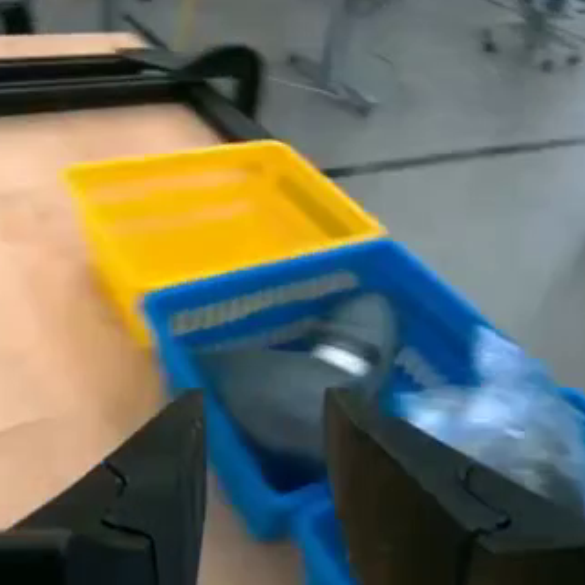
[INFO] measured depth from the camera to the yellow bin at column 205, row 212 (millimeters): 392
